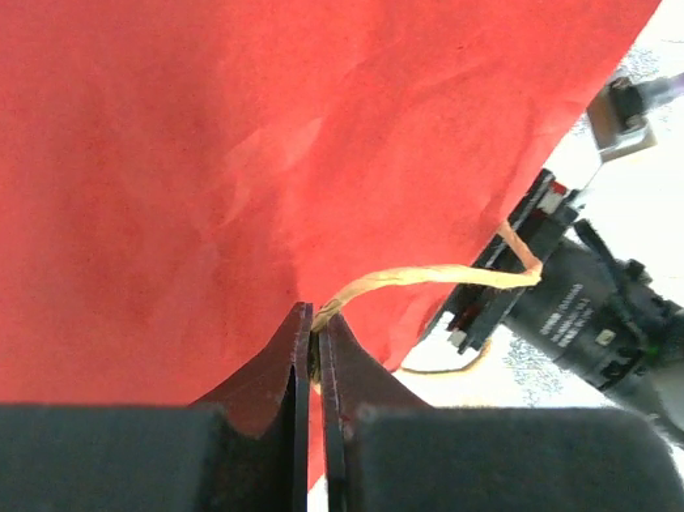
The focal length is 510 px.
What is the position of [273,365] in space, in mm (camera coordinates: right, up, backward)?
(-13, -21, -97)

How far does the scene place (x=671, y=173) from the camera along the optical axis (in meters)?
0.390

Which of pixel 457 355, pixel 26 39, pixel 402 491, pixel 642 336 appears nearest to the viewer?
pixel 402 491

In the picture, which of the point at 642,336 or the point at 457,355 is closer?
the point at 642,336

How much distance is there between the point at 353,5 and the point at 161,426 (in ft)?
0.570

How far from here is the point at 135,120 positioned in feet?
0.598

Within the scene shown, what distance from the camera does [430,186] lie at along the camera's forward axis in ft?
0.566

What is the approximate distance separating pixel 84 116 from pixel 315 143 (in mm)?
92

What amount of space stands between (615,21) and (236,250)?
0.146 meters

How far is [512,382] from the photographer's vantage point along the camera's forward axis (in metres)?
0.378

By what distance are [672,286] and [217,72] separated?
0.379m

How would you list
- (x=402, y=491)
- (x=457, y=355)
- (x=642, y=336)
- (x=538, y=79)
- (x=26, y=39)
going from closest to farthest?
1. (x=402, y=491)
2. (x=538, y=79)
3. (x=26, y=39)
4. (x=642, y=336)
5. (x=457, y=355)

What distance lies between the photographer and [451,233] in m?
0.173

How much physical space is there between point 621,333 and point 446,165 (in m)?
0.128

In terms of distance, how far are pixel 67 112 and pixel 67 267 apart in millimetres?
60

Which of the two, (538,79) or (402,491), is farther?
(538,79)

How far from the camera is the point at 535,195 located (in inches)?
8.73

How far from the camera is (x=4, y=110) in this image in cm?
18.9

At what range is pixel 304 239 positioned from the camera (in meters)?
0.178

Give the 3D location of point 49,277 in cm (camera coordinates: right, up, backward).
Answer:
(-11.4, -0.8, -19.3)

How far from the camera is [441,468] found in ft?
0.106

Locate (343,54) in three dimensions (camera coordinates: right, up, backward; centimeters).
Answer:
(0.0, 7.0, -17.6)

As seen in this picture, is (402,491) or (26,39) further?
(26,39)
